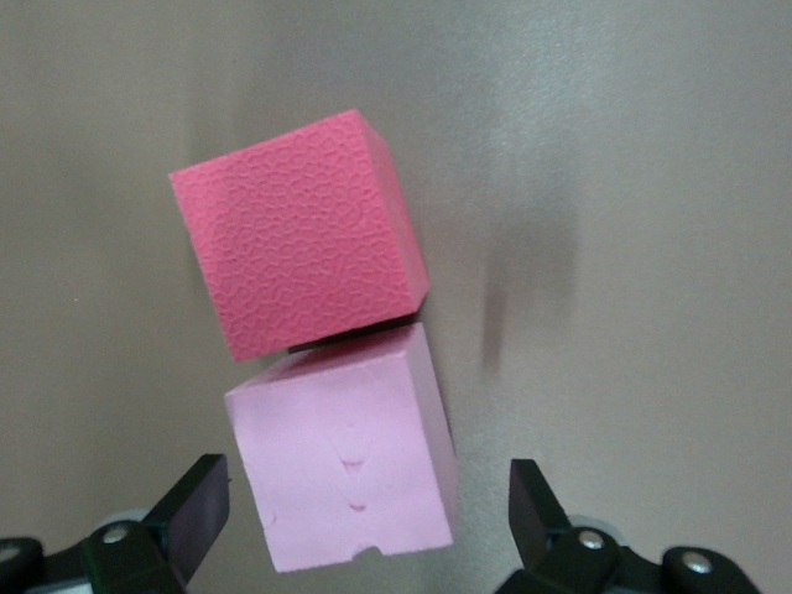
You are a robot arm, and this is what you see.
Please report the left/right offset of the pink block @ (298, 222) from the gripper. (Unit: inches) Leave out the unit. Count right as positive. -0.7
I'd like to know the vertical offset, gripper frame, from my fingers' line to the pink block @ (298, 222). (Unit: inches) Leave out the unit. Positive means up. 3.4
depth of the pink block @ (298, 222)
(Unit: inches) Leave out the unit. 5.5
